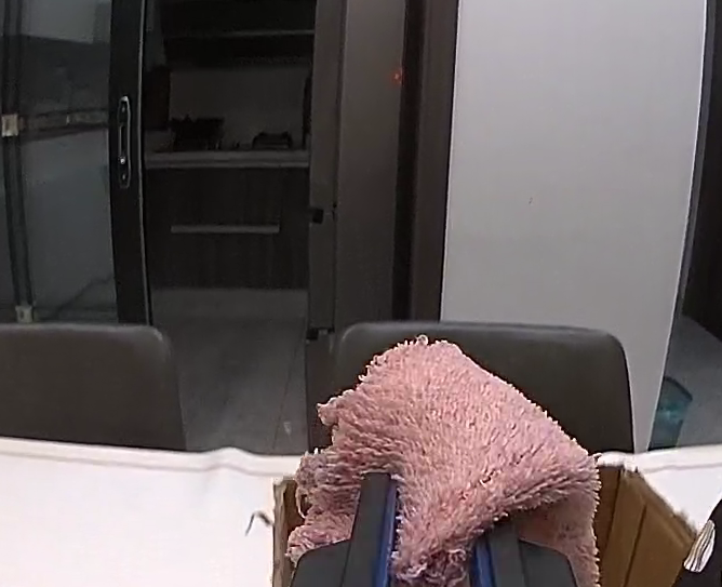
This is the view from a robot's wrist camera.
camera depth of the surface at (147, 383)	2.4 ft
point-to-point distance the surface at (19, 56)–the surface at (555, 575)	5.8 ft
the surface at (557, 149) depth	4.7 ft
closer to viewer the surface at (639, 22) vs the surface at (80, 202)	the surface at (639, 22)
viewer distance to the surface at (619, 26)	4.4 ft
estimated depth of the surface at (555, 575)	0.3 ft
